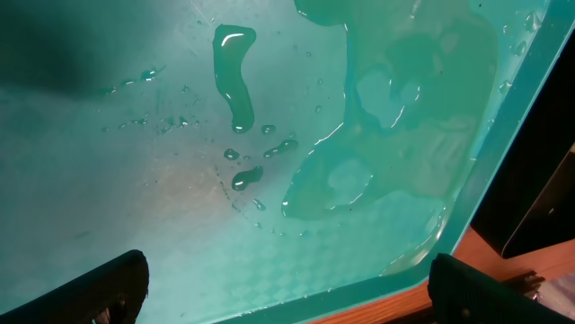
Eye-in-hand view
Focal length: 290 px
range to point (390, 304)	13.2 inches
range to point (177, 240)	6.9 inches
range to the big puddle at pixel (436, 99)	8.1 inches
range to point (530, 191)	10.2 inches
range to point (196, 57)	5.2 inches
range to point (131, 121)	5.3 inches
